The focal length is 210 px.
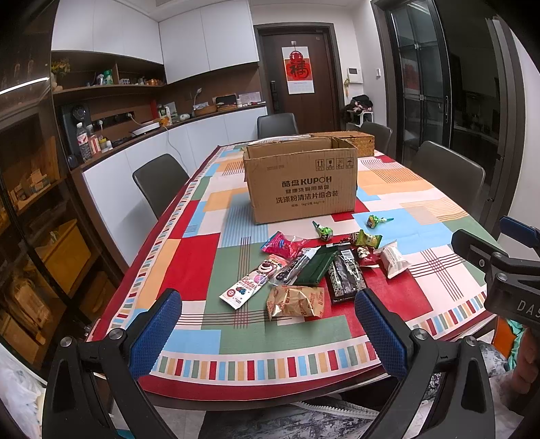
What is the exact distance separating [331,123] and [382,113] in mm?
801

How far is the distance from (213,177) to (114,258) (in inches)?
30.81

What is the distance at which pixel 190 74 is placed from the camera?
170.1 centimetres

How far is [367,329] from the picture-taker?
87 mm

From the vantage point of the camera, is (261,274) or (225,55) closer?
(261,274)

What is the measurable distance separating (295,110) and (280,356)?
272.1 cm

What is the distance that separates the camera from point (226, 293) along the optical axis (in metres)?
0.299

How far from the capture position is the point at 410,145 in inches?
64.92

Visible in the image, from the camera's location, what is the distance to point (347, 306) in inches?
10.20

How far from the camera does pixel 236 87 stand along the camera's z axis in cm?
206.7

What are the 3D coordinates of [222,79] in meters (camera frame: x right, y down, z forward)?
(-0.543, -1.629, 1.993)

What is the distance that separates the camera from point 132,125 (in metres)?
1.569

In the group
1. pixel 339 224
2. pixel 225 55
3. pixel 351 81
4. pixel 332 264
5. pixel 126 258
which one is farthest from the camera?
pixel 351 81

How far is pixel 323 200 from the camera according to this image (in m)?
0.437

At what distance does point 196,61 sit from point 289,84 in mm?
1172

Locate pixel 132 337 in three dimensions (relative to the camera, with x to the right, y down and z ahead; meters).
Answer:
(-0.055, 0.046, 0.060)

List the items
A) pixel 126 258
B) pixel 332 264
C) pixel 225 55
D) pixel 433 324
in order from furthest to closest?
pixel 225 55 → pixel 126 258 → pixel 332 264 → pixel 433 324

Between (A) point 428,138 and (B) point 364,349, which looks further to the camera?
(A) point 428,138

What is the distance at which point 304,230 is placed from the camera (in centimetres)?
42.4

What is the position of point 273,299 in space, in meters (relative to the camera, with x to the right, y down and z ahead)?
(0.005, 0.106, 0.264)

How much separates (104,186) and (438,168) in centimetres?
151.9

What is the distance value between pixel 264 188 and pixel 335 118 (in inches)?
100.65

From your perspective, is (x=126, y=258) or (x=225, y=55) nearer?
(x=126, y=258)
